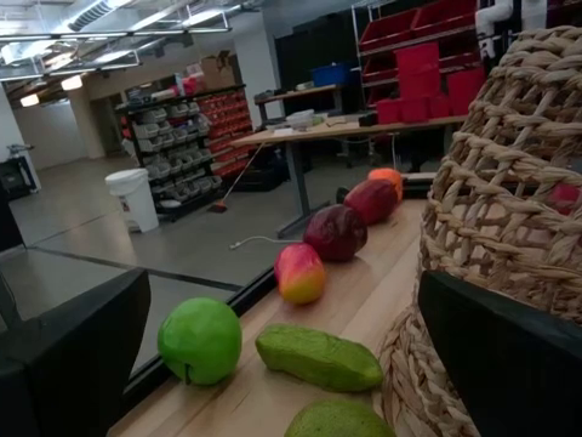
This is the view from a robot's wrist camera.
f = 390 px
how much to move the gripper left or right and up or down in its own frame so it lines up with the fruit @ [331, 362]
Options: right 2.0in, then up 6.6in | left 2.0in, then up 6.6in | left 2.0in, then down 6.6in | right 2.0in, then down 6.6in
right 2.0in, then down 6.6in
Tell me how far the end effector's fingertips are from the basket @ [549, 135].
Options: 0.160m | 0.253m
0.160m
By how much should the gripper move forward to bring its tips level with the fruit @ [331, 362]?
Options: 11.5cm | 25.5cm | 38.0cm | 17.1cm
17.1cm
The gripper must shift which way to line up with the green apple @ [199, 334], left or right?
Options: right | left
left
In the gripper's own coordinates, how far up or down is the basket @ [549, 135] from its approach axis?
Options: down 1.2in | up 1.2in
up 1.2in
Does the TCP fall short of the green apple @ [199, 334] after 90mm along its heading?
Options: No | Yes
Yes
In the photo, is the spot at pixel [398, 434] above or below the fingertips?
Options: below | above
below
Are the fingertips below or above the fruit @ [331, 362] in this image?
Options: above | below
above
